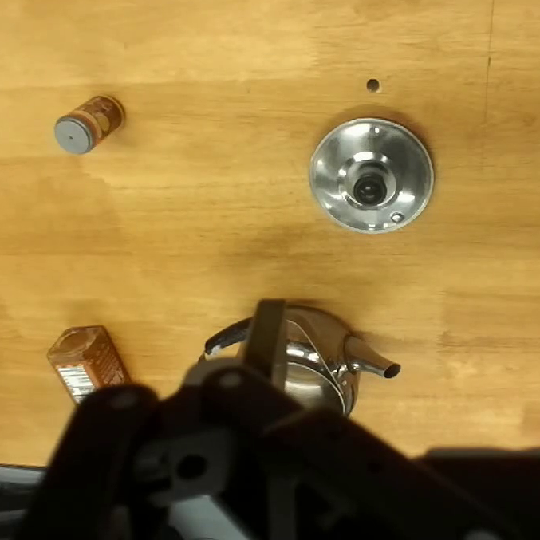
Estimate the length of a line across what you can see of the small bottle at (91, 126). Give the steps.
Physical span ≈ 2.8 cm
Opposite edges: (78, 107), (101, 141)
Span in pixels = √((101 - 78)² + (141 - 107)²) = 41 px
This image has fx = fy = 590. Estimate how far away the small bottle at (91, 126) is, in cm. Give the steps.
Distance from the camera = focal length · physical span / span in pixels = 590 · 2.8 / 41 = 40.3 cm
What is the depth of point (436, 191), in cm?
45.7
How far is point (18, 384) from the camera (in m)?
0.634
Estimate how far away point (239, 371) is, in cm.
11.6
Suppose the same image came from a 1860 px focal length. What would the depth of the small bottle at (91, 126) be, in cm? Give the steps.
Distance from the camera = focal length · physical span / span in pixels = 1860 · 2.8 / 41 = 127.0 cm
